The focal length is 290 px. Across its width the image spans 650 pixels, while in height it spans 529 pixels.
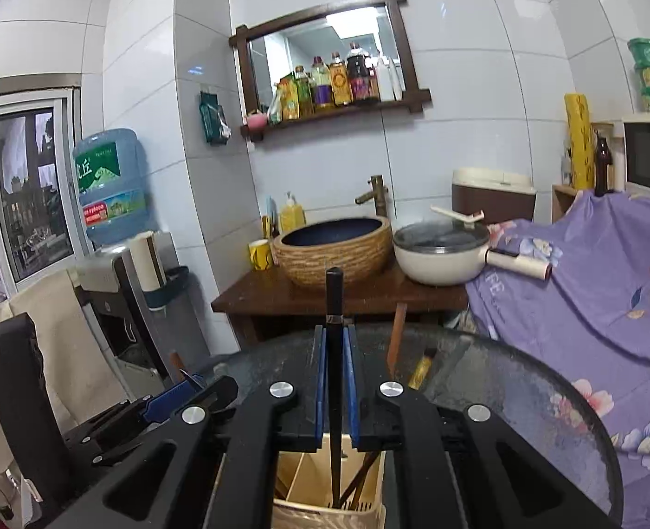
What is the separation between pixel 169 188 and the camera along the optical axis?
2.875 feet

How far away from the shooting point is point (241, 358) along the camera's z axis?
592mm

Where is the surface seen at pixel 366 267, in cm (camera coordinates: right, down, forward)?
(11.9, 0.8, 81.8)

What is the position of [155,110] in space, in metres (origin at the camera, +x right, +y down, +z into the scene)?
(-0.614, -0.544, 0.782)

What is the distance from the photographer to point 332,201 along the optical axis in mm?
1161

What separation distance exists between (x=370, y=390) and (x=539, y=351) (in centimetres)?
66.1

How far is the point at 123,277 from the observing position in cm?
72.9

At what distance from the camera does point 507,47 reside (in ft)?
2.323

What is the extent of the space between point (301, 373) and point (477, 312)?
0.681 m

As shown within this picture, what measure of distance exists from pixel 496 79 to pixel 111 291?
1576 mm

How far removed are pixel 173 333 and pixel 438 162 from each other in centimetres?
118.5

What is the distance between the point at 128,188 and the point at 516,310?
120.6 centimetres

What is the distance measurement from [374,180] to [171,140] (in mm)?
734

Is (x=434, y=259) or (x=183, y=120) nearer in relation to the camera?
(x=434, y=259)

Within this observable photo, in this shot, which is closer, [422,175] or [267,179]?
[422,175]

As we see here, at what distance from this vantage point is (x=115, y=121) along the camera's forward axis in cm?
84.8

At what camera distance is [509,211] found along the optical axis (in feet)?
2.474

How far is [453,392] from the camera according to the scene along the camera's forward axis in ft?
1.293

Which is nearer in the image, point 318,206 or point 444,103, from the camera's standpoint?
point 444,103

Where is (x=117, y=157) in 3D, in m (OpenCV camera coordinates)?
(-0.686, -0.346, 0.706)

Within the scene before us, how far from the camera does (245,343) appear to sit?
1061 mm
